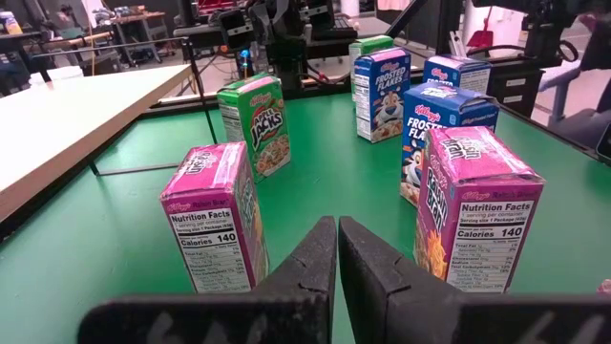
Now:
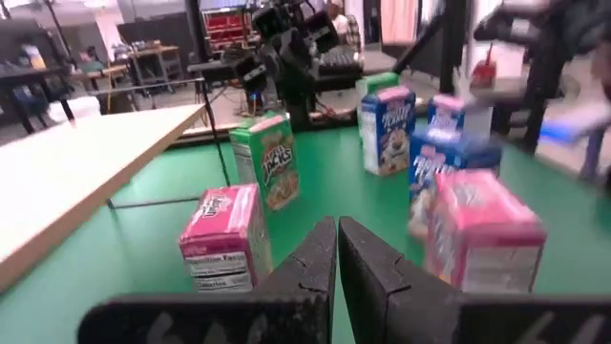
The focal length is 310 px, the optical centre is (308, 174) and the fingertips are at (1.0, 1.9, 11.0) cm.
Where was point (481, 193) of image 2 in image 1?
[475, 146]
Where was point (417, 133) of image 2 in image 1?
[411, 91]
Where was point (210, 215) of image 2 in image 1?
[194, 172]
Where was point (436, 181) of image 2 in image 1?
[430, 136]
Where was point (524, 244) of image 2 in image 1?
[518, 196]
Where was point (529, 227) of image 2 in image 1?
[525, 179]
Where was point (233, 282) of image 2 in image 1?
[219, 240]
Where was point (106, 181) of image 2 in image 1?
[85, 135]
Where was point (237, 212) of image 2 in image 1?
[223, 169]
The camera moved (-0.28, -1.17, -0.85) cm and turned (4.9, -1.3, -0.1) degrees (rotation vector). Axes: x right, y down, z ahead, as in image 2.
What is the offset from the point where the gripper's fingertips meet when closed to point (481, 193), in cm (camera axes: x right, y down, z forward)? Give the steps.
In image 1: (475, 146)
Lens distortion: small
Without the rotation = (475, 146) rotated by (-4.9, 1.3, 0.1) degrees = (484, 173)
Disparity in y = 173 − 193 = -20 px
Pixels from centre = 173 − 174 = -1 px
Depth = (focal length × move down − pixels from centre × move ahead) ÷ disparity = (310 × (-1.17) − (-1) × (-0.85)) ÷ (-20) = (-362.7 − 0.85) ÷ (-20) = -363.55 ÷ (-20) = 18.2 cm
Right of the camera = (x − centre x) × depth ÷ focal length = (481 − 308) × 18.2 ÷ 310 = 10.2 cm
Down from the camera = (y − centre y) × depth ÷ focal length = (193 − 174) × 18.2 ÷ 310 = 1.1 cm
Offset = (right, down, depth) − fingertips = (10.2, 1.1, 18.2) − (1.0, 1.9, 11.0) = (9.2, -0.8, 7.2) cm
Between the fingers? no
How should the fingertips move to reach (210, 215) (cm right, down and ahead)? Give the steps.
In image 1: (194, 172)
Lens distortion: small
Without the rotation = (194, 172) rotated by (-4.9, 1.3, 0.1) degrees = (202, 198)
Disparity in y = 198 − 215 = -17 px
Pixels from centre = 198 − 174 = 24 px
Depth = (focal length × move down − pixels from centre × move ahead) ÷ disparity = (310 × (-1.17) − 24 × (-0.85)) ÷ (-17) = (-362.7 − (-20.4)) ÷ (-17) = -342.3 ÷ (-17) = 20.1 cm
Right of the camera = (x − centre x) × depth ÷ focal length = (210 − 308) × 20.1 ÷ 310 = -6.4 cm
Down from the camera = (y − centre y) × depth ÷ focal length = (215 − 174) × 20.1 ÷ 310 = 2.7 cm
Offset = (right, down, depth) − fingertips = (-6.4, 2.7, 20.1) − (1.0, 1.9, 11.0) = (-7.4, 0.8, 9.1) cm
Between the fingers? no
